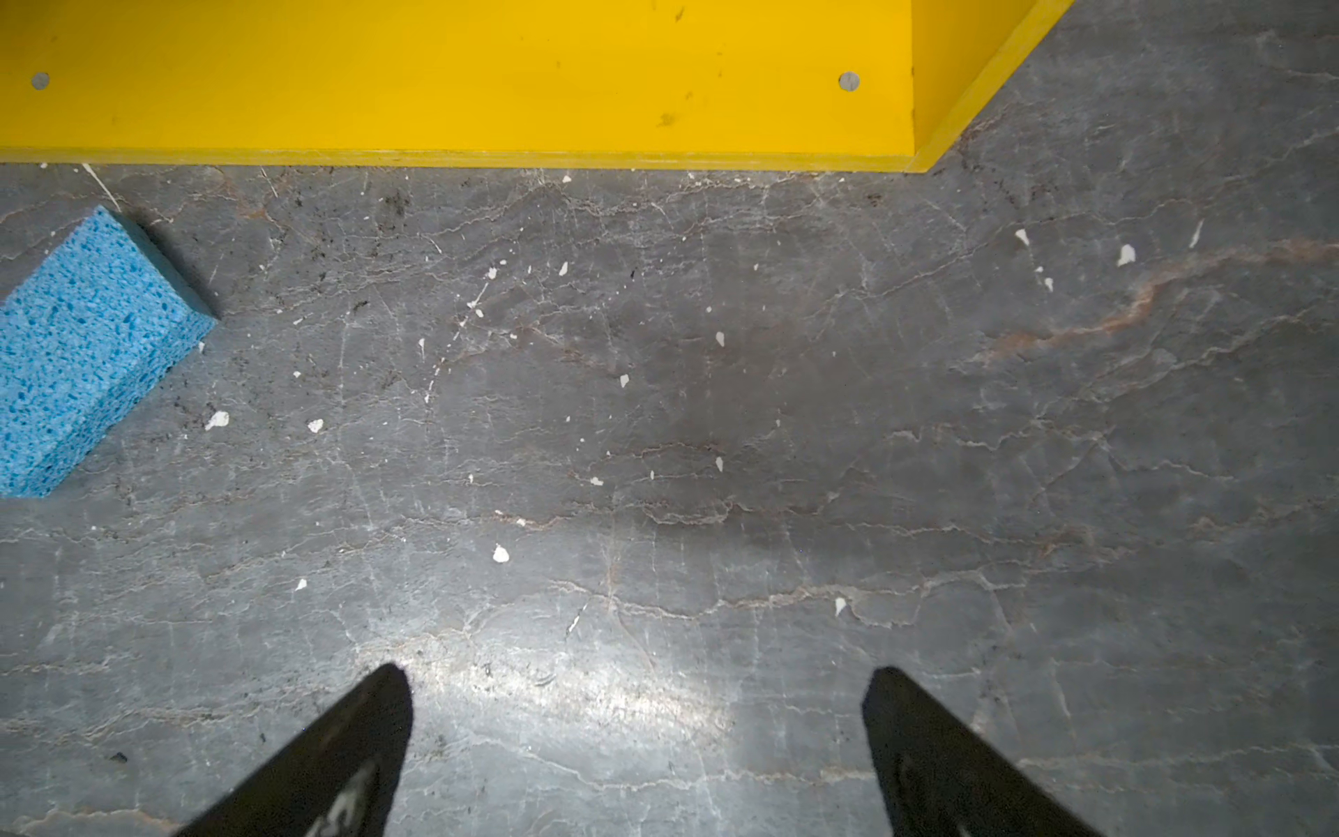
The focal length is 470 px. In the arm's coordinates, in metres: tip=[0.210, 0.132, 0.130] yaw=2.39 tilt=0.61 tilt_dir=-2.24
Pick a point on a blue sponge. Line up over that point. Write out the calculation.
Blue sponge: pixel (104, 318)
Where the gripper would land: (662, 579)
Offset right in the image: about -0.271 m
Offset up in the image: about 0.112 m
Image right, in the arm's axes = (cos(yaw), sin(yaw)) = (cos(2.39), sin(2.39)) = (-0.731, 0.683)
Image up, in the arm's axes = (-sin(yaw), cos(yaw)) = (-0.683, -0.731)
Move = offset right * image right + offset up * image up = -0.271 * (-0.731, 0.683) + 0.112 * (-0.683, -0.731) = (0.122, -0.267) m
Goal = tip + move = (0.210, 0.132) + (0.122, -0.267) = (0.332, -0.135) m
Distance to move = sqrt(0.122^2 + (-0.267)^2) = 0.294 m
Lined up before the move (within 0.02 m)? 0.294 >= 0.02, so no
